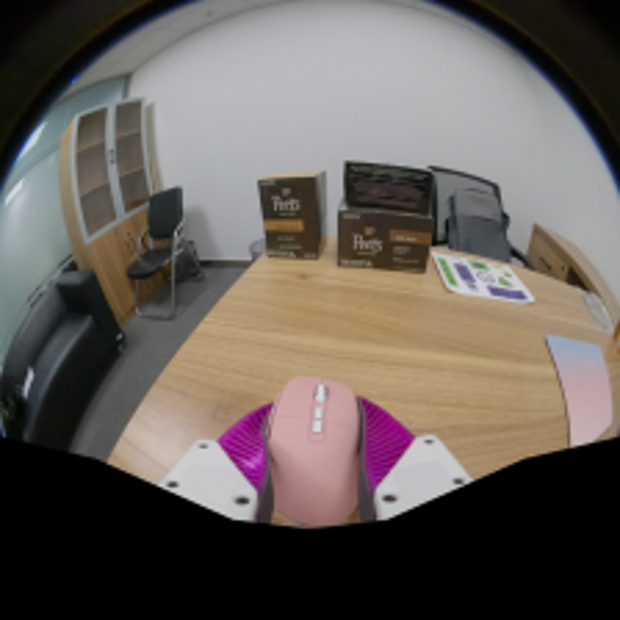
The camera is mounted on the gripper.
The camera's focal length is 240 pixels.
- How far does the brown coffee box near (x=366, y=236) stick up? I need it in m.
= 0.094
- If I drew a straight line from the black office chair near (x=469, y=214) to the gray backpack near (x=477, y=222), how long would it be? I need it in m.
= 0.052
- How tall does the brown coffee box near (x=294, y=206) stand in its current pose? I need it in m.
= 0.145
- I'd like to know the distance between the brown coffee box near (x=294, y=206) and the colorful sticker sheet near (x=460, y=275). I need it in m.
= 0.304
